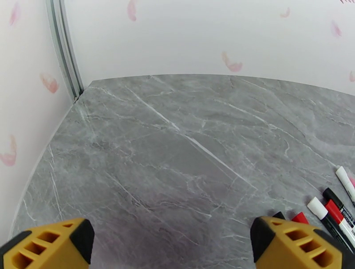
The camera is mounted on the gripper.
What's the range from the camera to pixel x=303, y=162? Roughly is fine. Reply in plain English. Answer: 9 inches from the camera.
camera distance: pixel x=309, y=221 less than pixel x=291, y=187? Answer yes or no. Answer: Yes
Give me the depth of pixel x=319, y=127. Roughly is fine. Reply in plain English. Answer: It's roughly 11 inches from the lens.
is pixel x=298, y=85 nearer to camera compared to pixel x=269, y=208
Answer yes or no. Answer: No
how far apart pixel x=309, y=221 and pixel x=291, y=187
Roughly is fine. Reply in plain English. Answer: Somewhere around 2 inches.
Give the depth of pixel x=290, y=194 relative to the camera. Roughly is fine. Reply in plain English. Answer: Pixel x=290, y=194 sits about 8 inches away.
